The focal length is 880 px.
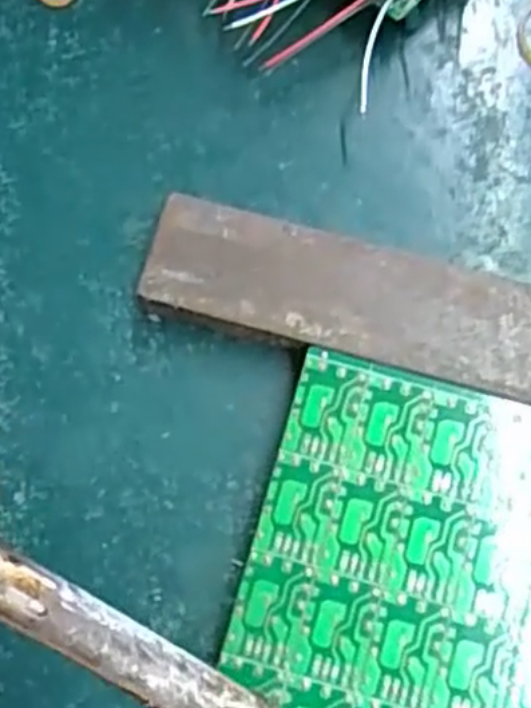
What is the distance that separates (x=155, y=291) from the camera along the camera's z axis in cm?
26.1

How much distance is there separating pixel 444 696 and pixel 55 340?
6.06 inches

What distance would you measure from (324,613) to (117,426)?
83 mm

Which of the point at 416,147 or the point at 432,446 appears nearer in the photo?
the point at 432,446

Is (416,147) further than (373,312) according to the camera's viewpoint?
Yes

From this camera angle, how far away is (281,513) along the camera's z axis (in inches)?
9.58

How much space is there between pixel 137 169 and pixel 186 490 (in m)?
0.11

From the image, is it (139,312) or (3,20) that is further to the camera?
(3,20)

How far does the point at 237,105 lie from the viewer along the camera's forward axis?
294 mm

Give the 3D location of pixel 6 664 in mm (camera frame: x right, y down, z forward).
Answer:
(-74, 88, 246)

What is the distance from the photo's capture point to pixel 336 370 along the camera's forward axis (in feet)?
0.83

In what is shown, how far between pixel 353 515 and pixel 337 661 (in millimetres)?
39

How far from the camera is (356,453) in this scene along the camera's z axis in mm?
248

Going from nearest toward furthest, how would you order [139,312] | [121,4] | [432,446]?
1. [432,446]
2. [139,312]
3. [121,4]

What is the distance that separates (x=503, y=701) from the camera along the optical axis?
9.04 inches

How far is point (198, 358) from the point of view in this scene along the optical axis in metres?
0.27

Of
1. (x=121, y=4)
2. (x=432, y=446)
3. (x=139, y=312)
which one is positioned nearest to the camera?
(x=432, y=446)

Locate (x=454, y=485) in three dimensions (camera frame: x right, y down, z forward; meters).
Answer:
(0.052, 0.037, 0.245)

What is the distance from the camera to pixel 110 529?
0.848 feet

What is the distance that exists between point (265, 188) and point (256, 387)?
67mm

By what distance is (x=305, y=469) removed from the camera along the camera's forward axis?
0.25m

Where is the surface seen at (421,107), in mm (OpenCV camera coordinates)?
(51, -80, 291)

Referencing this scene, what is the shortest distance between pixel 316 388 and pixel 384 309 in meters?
0.03
